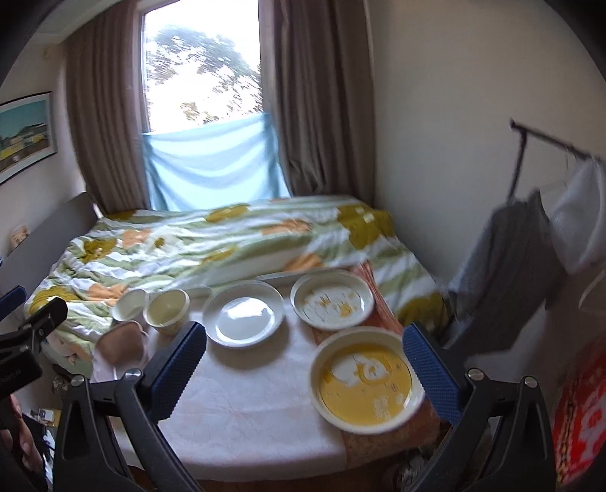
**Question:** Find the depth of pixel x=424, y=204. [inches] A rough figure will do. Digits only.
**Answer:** 38

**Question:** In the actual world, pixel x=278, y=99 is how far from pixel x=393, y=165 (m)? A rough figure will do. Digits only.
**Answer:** 0.80

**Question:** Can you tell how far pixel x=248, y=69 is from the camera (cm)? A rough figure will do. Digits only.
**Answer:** 116

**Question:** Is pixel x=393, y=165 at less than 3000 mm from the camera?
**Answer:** yes

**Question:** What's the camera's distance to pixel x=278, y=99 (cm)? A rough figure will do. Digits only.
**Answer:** 117

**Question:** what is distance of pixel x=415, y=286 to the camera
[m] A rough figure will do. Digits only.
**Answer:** 0.74

